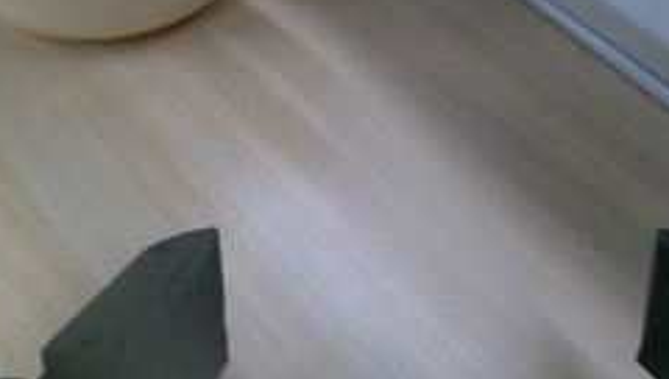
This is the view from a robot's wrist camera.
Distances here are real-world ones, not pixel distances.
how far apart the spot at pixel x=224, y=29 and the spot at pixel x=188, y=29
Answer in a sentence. Between the spot at pixel x=224, y=29 and the spot at pixel x=188, y=29, the distance is 0.4 in.
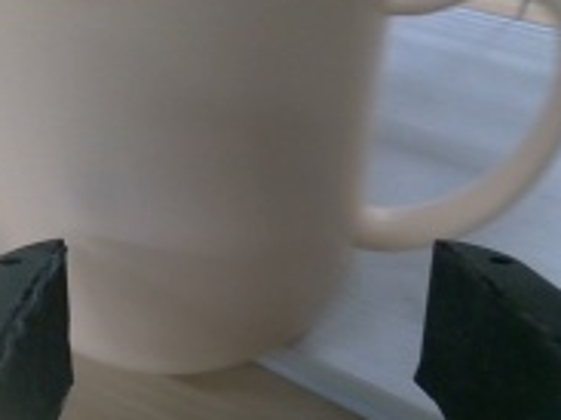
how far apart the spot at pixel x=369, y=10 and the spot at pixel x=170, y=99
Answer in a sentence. Between the spot at pixel x=369, y=10 and the spot at pixel x=170, y=99, the distance is 1.4 in.
